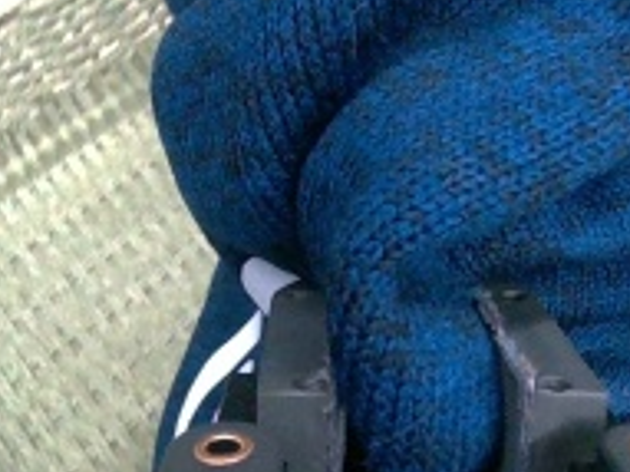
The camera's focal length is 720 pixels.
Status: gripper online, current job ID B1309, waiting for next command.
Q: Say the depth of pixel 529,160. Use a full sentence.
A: Along the camera's viewing axis, pixel 529,160 is 0.084 m out.
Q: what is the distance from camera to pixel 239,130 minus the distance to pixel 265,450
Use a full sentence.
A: With pixel 265,450 set to zero depth, pixel 239,130 sits at 0.036 m.
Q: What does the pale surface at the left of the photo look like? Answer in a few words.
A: A woven, wicker-like surface
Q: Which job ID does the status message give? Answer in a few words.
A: Job ID B1309
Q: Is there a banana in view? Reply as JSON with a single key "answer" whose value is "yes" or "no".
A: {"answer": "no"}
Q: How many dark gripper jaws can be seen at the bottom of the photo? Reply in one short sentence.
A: There are two gripper jaws in view.
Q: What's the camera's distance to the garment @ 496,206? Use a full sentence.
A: The distance between the lens and the garment @ 496,206 is 0.084 m.
